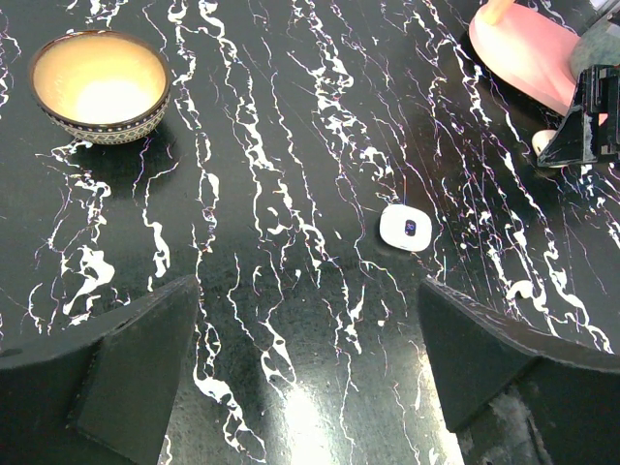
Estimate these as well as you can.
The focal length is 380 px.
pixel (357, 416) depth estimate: 31.5 centimetres.
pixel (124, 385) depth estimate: 9.1 centimetres.
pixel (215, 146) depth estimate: 39.1 centimetres.
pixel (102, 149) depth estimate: 36.0 centimetres.
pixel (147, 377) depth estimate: 10.4 centimetres.
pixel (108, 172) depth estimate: 35.2 centimetres.
